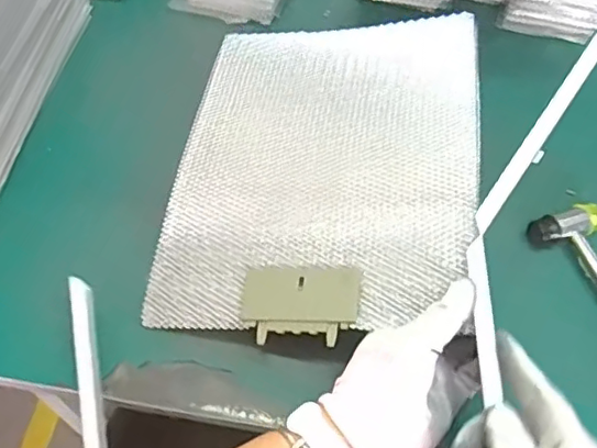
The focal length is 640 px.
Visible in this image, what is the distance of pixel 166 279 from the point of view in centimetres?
50.2

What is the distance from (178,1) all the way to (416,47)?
263 mm

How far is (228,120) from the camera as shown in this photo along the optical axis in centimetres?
57.2

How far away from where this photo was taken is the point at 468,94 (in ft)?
1.717

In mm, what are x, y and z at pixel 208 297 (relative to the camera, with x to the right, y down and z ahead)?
(-69, 56, 488)

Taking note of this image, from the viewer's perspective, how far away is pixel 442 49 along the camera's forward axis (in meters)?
0.572

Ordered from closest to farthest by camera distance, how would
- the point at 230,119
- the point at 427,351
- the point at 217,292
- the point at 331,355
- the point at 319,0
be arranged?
the point at 427,351, the point at 331,355, the point at 217,292, the point at 230,119, the point at 319,0

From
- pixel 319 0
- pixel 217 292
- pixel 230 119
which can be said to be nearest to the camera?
pixel 217 292

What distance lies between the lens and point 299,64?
605 millimetres

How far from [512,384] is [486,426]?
0.103ft

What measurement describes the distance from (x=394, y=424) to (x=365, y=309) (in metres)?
0.085

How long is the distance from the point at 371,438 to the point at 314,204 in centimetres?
18.7

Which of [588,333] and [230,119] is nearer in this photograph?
[588,333]

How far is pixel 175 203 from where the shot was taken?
53.0 centimetres

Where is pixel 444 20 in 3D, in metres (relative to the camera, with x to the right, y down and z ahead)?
(0.138, -0.192, 0.599)

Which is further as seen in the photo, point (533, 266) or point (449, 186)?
point (533, 266)

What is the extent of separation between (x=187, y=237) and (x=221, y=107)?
0.140 meters

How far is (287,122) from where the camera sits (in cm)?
55.9

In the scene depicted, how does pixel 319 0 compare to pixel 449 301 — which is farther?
pixel 319 0

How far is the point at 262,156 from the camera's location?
1.783ft

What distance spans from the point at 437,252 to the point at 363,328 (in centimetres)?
7.6

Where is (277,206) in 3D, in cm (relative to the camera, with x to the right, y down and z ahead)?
(-1.7, -1.4, 51.0)

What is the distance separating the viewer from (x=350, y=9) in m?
0.695
